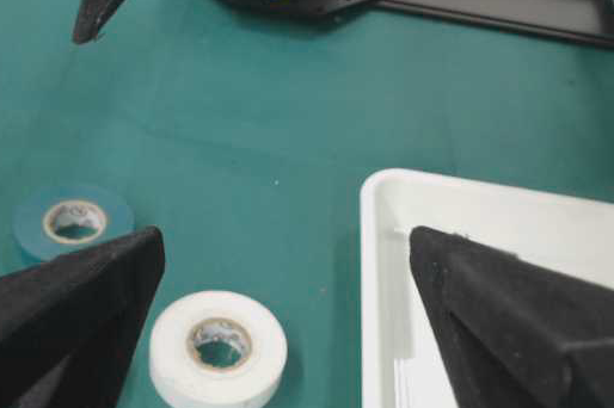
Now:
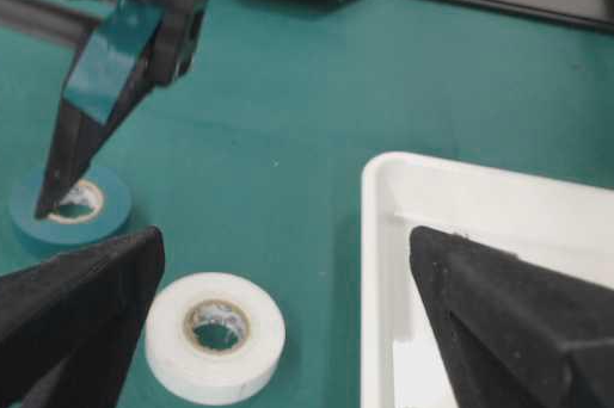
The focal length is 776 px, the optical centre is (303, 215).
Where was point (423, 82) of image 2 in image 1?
[421, 100]
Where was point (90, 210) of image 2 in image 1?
[93, 231]
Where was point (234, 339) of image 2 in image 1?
[237, 356]
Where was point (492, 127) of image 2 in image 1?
[490, 142]
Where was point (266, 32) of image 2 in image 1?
[265, 53]
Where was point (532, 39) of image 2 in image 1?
[528, 56]
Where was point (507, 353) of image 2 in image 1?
on the gripper
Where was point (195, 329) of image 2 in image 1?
[198, 347]
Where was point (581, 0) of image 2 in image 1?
[575, 16]
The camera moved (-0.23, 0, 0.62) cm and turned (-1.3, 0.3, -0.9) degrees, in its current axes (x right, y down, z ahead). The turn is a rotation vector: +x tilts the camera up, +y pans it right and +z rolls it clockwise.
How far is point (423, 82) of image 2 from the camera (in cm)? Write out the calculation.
In image 1: (421, 100)
Lens distortion: small
With the camera's turn undone = (421, 100) rotated by (1.3, -0.3, 0.9) degrees = (419, 84)
Shift in x = 419 − 423 = -4 px, too small to triangulate
Depth by eye ≈ 65.5 cm
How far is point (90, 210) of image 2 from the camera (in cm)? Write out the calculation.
In image 1: (93, 231)
Lens distortion: small
With the camera's turn undone = (93, 231) rotated by (1.3, -0.3, 0.9) degrees = (89, 210)
Shift in x = 89 − 90 = -1 px, too small to triangulate
Depth by eye ≈ 47.6 cm
